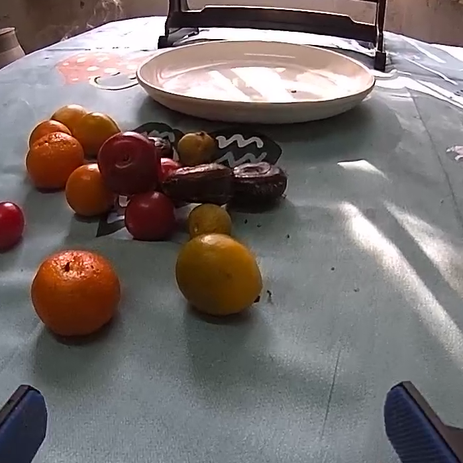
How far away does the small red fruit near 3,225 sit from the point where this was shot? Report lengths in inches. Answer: About 9.3 in.
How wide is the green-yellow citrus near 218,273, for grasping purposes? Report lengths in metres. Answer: About 0.038 m.
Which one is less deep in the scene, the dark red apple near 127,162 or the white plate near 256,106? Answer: The dark red apple.
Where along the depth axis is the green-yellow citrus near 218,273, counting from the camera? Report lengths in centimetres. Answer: About 18.3 cm.
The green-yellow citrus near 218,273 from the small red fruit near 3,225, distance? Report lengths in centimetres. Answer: About 15.1 cm.
